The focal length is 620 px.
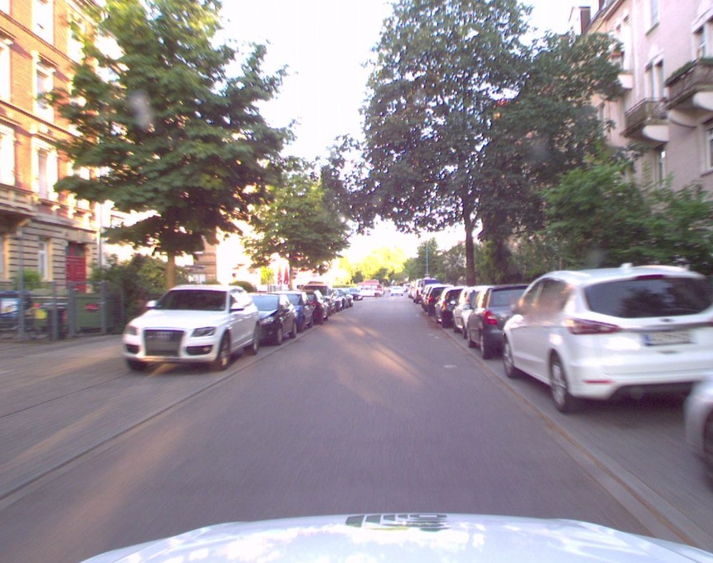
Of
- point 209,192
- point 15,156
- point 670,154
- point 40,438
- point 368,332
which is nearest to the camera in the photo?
point 40,438

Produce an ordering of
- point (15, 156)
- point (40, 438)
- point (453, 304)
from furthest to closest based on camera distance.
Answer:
point (15, 156)
point (453, 304)
point (40, 438)

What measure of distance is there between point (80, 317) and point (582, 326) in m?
18.0

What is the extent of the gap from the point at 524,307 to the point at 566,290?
1685mm

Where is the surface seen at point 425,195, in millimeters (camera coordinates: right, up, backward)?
(3122, 3763, -27283)

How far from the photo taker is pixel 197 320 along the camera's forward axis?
12031mm

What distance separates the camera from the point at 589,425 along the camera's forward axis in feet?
21.2

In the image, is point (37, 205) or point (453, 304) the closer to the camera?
point (453, 304)

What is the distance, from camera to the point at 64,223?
29.8 meters

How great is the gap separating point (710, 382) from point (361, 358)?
9540mm

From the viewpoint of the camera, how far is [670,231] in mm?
15826

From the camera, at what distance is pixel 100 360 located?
14030mm

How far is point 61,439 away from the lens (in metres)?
6.92

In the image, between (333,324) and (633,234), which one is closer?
(633,234)

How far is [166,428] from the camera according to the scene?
7.15 metres

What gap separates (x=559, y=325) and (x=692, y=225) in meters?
9.78

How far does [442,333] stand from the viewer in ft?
67.3

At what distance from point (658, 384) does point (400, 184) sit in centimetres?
1721

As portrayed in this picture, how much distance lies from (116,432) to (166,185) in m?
7.76

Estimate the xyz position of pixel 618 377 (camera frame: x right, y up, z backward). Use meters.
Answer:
(2.71, -0.97, -6.28)

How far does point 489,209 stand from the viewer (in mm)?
21673

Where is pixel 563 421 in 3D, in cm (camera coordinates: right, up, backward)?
(228, -150, -668)

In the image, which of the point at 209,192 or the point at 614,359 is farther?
the point at 209,192
